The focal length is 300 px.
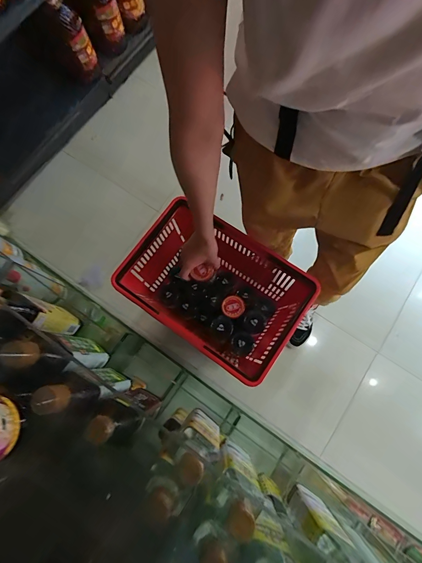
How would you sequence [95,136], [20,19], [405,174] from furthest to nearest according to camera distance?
[95,136]
[20,19]
[405,174]

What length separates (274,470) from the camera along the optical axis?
1047mm

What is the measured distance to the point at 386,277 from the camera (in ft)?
4.905

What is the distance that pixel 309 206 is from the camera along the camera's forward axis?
2.061 ft

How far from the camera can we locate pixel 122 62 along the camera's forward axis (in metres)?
1.692

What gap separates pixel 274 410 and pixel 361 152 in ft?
3.864

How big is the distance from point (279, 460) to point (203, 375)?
45.1cm

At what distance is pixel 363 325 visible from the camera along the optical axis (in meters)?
1.464

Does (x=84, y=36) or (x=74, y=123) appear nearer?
(x=84, y=36)

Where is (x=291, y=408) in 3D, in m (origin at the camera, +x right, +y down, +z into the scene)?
(0.361, 0.574, 1.351)

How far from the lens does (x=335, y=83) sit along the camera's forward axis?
29.2 cm

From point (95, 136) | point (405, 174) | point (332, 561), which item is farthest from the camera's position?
point (95, 136)

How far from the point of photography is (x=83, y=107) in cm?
163.5

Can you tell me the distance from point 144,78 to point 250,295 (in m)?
1.709

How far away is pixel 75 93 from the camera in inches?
60.98

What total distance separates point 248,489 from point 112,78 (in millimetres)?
2031

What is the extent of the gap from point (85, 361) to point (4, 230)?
3.805 feet

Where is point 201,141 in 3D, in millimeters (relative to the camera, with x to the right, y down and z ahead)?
(-15, -208, 445)

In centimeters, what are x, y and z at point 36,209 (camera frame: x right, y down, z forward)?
(-99.0, -41.1, 170.2)

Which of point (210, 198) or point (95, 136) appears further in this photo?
point (95, 136)

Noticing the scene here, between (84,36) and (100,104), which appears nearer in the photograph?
(84,36)

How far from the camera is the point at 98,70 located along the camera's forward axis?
1601mm

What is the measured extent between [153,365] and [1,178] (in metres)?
1.179
